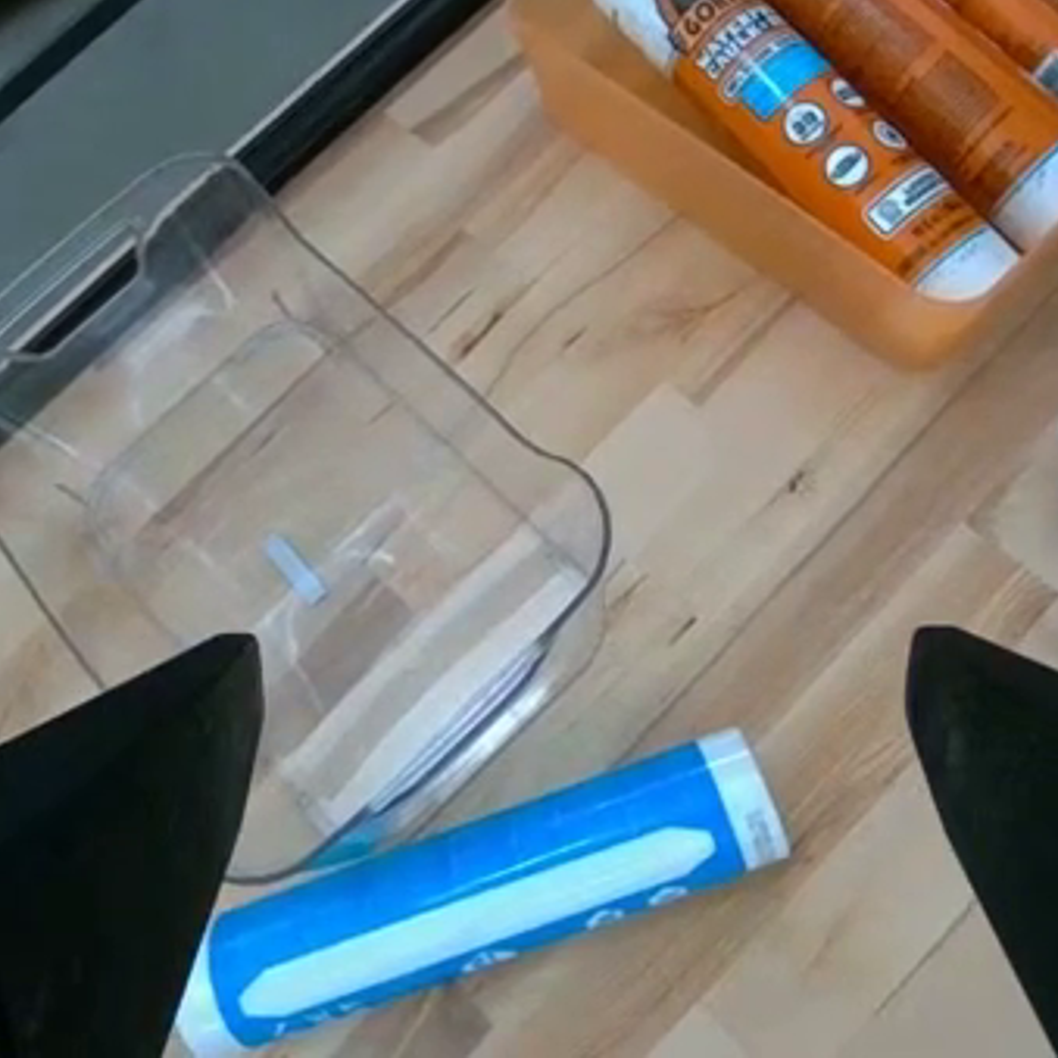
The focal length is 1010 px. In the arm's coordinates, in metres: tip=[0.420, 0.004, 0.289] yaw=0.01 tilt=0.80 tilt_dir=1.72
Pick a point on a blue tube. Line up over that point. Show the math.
Blue tube: at (650, 834)
Spot straight below the gripper: (640, 883)
Error right in the picture ≈ 0.004 m
Error up in the picture ≈ 0.015 m
Picture right, in the arm's axes = (cos(yaw), sin(yaw)) = (cos(0.01), sin(0.01)) = (1.000, 0.010)
Picture up, in the arm's axes = (-sin(yaw), cos(yaw)) = (-0.010, 1.000)
Move = error right · picture right + error up · picture up = 0.004 · (1.000, 0.010) + 0.015 · (-0.010, 1.000) = (0.004, 0.015) m
New position = tip + move = (0.420, 0.004) + (0.004, 0.015) = (0.424, 0.019) m
Length of the move = √(0.004² + 0.015²) = 0.016 m
Lined up before moving (within 0.02 m)? 0.016 < 0.02, so yes
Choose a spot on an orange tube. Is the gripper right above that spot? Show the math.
Orange tube: at (703, 29)
Spot straight below the gripper: (640, 883)
Error right in the picture ≈ 0.045 m
Error up in the picture ≈ 0.329 m
Picture right, in the arm's axes = (cos(yaw), sin(yaw)) = (cos(0.01), sin(0.01)) = (1.000, 0.010)
Picture up, in the arm's axes = (-sin(yaw), cos(yaw)) = (-0.010, 1.000)
Move = error right · picture right + error up · picture up = 0.045 · (1.000, 0.010) + 0.329 · (-0.010, 1.000) = (0.042, 0.329) m
New position = tip + move = (0.420, 0.004) + (0.042, 0.329) = (0.462, 0.333) m
Length of the move = √(0.042² + 0.329²) = 0.332 m
Lined up (within 0.02 m)? 0.332 ≥ 0.02, so no
